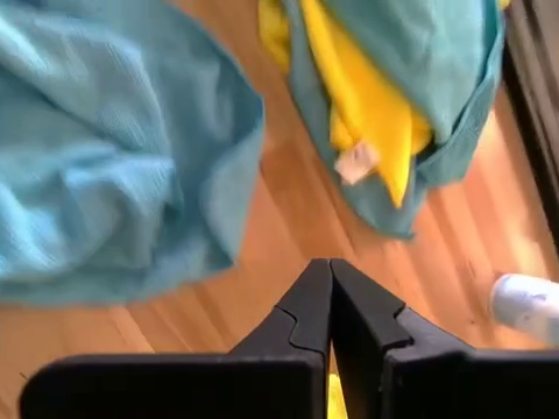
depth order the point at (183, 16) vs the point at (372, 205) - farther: point at (372, 205)
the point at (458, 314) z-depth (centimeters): 37.7
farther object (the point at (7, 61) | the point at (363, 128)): point at (363, 128)
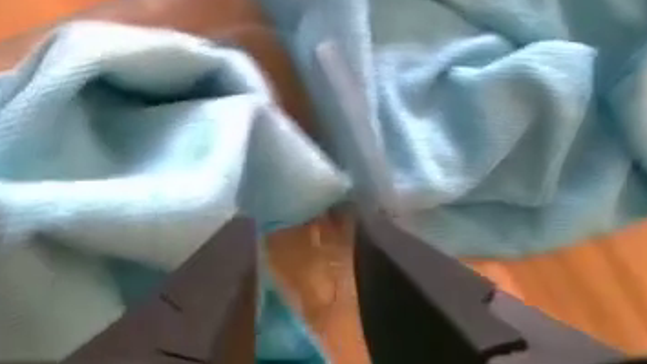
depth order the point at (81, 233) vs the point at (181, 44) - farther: point at (181, 44)
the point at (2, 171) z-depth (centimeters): 15.7
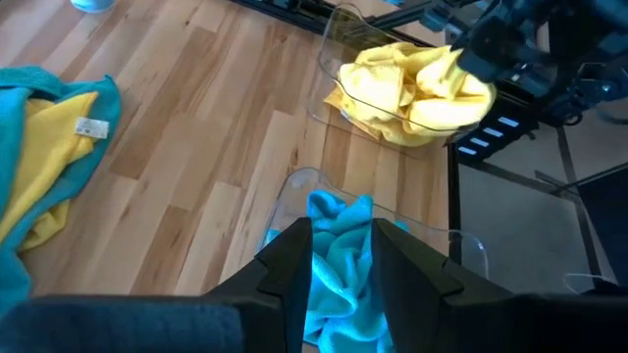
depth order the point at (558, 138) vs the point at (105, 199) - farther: point at (558, 138)
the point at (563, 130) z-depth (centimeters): 216.6
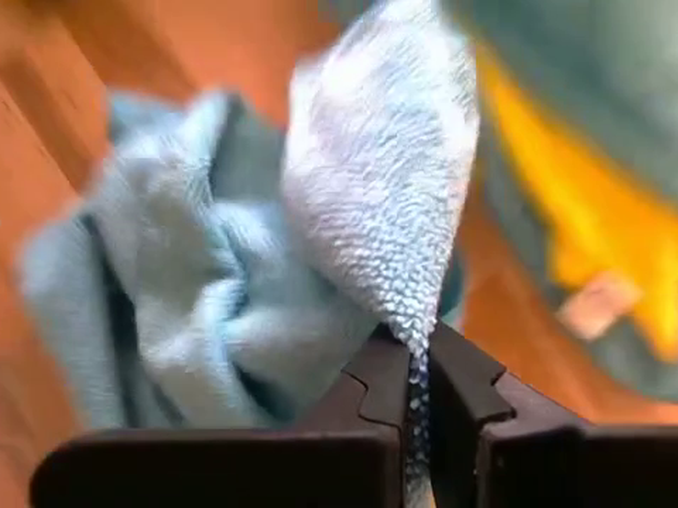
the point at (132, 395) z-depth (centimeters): 21.6
